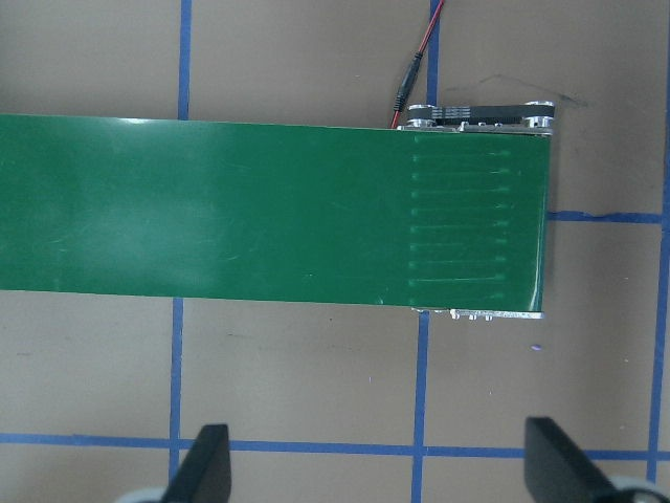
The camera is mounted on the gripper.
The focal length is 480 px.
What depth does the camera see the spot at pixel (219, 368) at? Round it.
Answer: Around 48 cm.
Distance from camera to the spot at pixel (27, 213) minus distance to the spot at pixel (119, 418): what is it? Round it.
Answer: Roughly -7 cm.
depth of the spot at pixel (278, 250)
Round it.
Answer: I'd say 41 cm.
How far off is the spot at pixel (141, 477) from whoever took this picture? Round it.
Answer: Around 49 cm.
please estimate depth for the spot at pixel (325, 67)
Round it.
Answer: Maybe 47 cm.
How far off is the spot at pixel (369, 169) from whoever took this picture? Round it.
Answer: I'd say 41 cm.
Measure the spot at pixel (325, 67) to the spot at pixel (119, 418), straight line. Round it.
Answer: Roughly 40 cm in a straight line.
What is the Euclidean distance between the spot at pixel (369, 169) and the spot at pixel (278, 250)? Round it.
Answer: Close to 10 cm.
